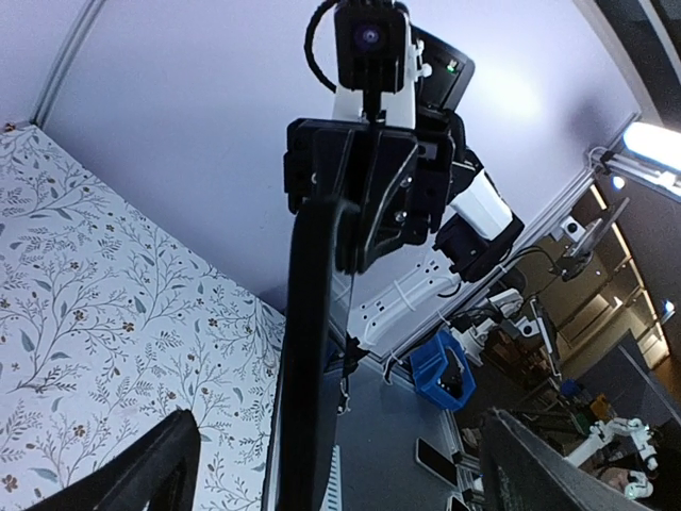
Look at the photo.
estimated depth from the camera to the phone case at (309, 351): 9.4cm
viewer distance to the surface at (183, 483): 8.0cm
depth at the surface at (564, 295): 395.9cm
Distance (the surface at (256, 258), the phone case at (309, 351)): 67.8cm
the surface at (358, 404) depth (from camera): 69.3cm
